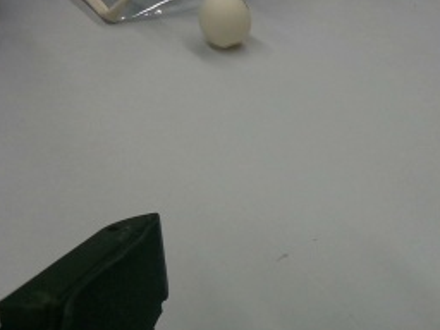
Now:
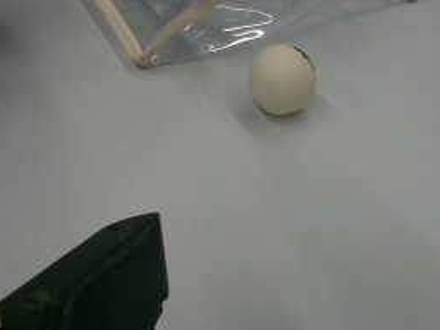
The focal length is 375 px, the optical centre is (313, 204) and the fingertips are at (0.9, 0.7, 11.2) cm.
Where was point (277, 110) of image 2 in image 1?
[223, 43]
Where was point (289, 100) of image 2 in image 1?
[232, 30]
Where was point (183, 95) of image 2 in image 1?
[145, 39]
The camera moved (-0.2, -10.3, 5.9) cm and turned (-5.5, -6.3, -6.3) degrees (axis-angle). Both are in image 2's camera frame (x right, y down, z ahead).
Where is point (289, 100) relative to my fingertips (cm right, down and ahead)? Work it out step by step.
Match in image 1: (232, 30)
Lens distortion: small
Corrected for the turn = (232, 30) rotated by (5.5, 6.3, 6.3) degrees = (293, -19)
Disparity in y = -19 - 100 = -119 px
Pixels from centre = -19 - 204 = -223 px
Depth = (focal length · move down - pixels from centre · move ahead) / disparity = (375 · (-10.3) - (-223) · 5.9) / (-119) = (-3862.5 - (-1315.7)) / (-119) = -2546.8 / (-119) = 21.4 cm
Right of the camera = (x - centre x) · depth / focal length = (289 - 313) · 21.4 / 375 = -1.4 cm
Down from the camera = (y - centre y) · depth / focal length = (100 - 204) · 21.4 / 375 = -5.9 cm
Offset = (right, down, depth) - fingertips = (-1.4, -5.9, 21.4) - (0.9, 0.7, 11.2) = (-2.3, -6.6, 10.2) cm
If I closed now, would that point be between the fingertips? no
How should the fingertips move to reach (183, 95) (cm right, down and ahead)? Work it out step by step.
Match in image 1: (145, 39)
Lens distortion: small
Corrected for the turn = (145, 39) rotated by (5.5, 6.3, 6.3) degrees = (206, -14)
Disparity in y = -14 - 95 = -109 px
Pixels from centre = -14 - 204 = -218 px
Depth = (focal length · move down - pixels from centre · move ahead) / disparity = (375 · (-10.3) - (-218) · 5.9) / (-109) = (-3862.5 - (-1286.2)) / (-109) = -2576.3 / (-109) = 23.6 cm
Right of the camera = (x - centre x) · depth / focal length = (183 - 313) · 23.6 / 375 = -8.2 cm
Down from the camera = (y - centre y) · depth / focal length = (95 - 204) · 23.6 / 375 = -6.9 cm
Offset = (right, down, depth) - fingertips = (-8.2, -6.9, 23.6) - (0.9, 0.7, 11.2) = (-9.1, -7.6, 12.4) cm
If I closed now, would that point be between the fingertips? no
